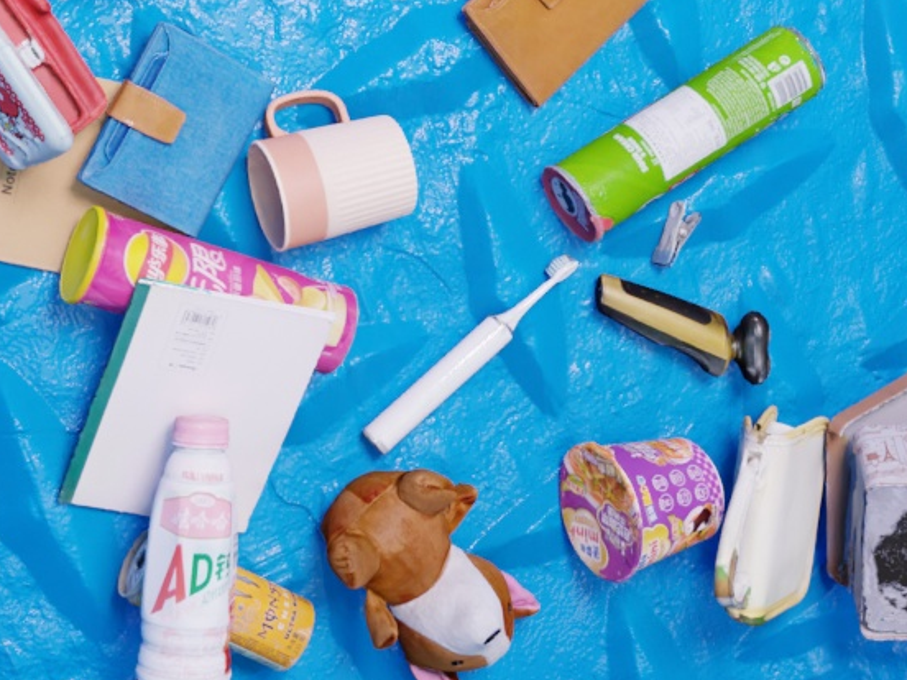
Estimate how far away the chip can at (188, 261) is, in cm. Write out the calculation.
Edges: (64, 252), (355, 333)
True size across the view ≈ 22.1 cm
Size in the image = √((355 - 64)² + (333 - 252)²) = 302 px
Focal length ≈ 1510 px
Distance = focal length × true size / size in the image = 1510 × 22.1 / 302 = 110.5 cm
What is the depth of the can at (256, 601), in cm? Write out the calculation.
Edges: (125, 557), (308, 642)
True size across the view ≈ 15.4 cm
Size in the image = √((308 - 125)² + (642 - 557)²) = 202 px
Distance = focal length × true size / size in the image = 1510 × 15.4 / 202 = 115.1 cm
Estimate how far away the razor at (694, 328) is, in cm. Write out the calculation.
Edges: (596, 307), (769, 352)
True size across the view ≈ 14.7 cm
Size in the image = √((769 - 596)² + (352 - 307)²) = 179 px
Distance = focal length × true size / size in the image = 1510 × 14.7 / 179 = 124.0 cm
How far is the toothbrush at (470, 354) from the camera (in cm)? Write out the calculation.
Edges: (372, 444), (576, 259)
True size across the view ≈ 22.0 cm
Size in the image = √((576 - 372)² + (444 - 259)²) = 275 px
Distance = focal length × true size / size in the image = 1510 × 22.0 / 275 = 120.8 cm
